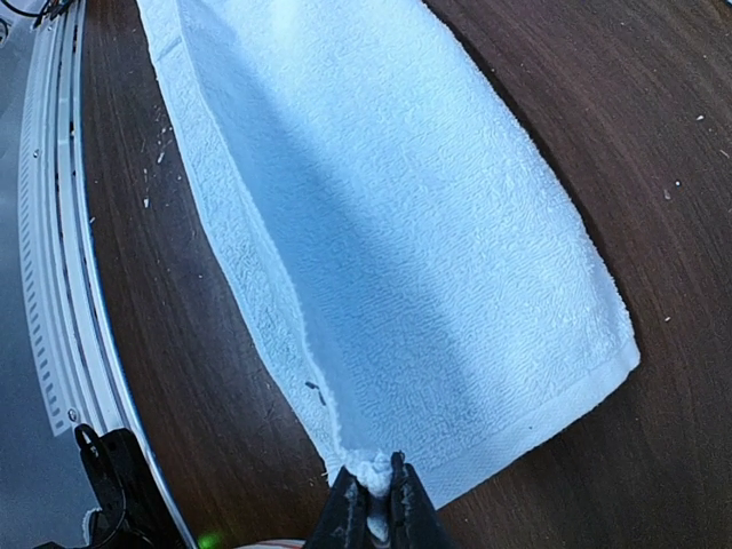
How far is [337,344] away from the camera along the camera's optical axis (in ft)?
0.52

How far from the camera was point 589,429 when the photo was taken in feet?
0.48

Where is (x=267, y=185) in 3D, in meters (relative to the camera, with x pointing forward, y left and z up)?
(0.180, 0.051, 0.042)

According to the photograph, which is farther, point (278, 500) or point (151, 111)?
point (151, 111)

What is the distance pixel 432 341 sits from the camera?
0.531 feet

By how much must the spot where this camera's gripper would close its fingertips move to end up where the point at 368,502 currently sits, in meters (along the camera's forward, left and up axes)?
(-0.014, 0.002, 0.002)

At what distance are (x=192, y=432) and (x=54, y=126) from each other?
0.35m

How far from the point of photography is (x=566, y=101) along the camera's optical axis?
165 mm

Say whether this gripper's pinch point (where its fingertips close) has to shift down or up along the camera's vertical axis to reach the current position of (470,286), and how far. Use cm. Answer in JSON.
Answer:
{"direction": "up", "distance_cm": 4.8}

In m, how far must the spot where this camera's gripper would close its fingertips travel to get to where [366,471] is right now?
0.01

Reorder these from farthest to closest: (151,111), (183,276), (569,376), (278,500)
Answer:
(151,111) > (183,276) > (278,500) > (569,376)

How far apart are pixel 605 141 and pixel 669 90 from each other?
0.189 ft

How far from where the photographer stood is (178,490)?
199 mm

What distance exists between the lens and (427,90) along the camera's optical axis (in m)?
0.18

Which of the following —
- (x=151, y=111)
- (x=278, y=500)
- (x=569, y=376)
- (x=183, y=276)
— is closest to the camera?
(x=569, y=376)

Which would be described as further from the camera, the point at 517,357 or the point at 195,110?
the point at 195,110

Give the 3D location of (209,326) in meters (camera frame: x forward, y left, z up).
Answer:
(0.204, 0.091, -0.030)

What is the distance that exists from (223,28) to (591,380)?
1.000ft

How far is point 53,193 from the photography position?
10.81 inches

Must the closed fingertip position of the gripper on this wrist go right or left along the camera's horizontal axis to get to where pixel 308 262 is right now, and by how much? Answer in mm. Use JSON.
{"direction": "left", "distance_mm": 30}

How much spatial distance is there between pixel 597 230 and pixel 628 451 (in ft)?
0.34

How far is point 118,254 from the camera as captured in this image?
0.767 ft

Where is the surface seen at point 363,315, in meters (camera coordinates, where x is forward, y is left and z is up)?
(0.166, 0.004, -0.018)

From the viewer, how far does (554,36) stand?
0.556 ft

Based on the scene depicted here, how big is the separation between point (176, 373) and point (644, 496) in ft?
0.87

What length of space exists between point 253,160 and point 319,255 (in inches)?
2.44
